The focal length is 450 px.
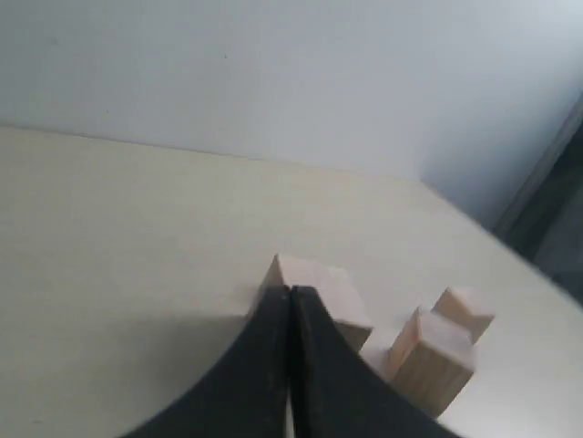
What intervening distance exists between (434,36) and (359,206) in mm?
375

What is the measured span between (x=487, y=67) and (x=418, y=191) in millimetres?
317

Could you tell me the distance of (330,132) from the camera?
2.964 feet

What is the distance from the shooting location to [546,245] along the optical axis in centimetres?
171.5

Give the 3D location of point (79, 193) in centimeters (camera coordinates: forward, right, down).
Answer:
(53.2, -24.8, -0.5)

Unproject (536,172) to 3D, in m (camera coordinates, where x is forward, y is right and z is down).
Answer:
(1.420, 0.775, -0.083)

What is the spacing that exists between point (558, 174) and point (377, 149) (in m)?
1.012

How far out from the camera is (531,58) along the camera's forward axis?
43.09 inches

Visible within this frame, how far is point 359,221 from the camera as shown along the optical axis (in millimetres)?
784

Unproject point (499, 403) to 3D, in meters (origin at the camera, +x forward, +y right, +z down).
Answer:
(0.503, 0.233, 0.228)

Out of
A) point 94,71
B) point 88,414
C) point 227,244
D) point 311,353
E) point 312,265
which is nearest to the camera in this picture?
point 311,353

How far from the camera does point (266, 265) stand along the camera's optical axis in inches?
21.69

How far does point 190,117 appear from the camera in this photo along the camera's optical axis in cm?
73.4

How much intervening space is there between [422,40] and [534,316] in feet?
1.774

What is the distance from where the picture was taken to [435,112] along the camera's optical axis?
3.376 feet

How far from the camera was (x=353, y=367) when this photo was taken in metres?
0.079

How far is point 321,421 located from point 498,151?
1.332 metres

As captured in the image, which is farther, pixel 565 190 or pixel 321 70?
pixel 565 190

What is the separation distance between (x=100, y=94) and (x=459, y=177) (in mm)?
942

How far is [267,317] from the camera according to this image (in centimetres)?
9.6

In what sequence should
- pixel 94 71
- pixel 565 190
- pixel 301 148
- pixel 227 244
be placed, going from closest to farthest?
pixel 227 244
pixel 94 71
pixel 301 148
pixel 565 190

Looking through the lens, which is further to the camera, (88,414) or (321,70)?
(321,70)

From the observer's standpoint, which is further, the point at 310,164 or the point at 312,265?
the point at 310,164
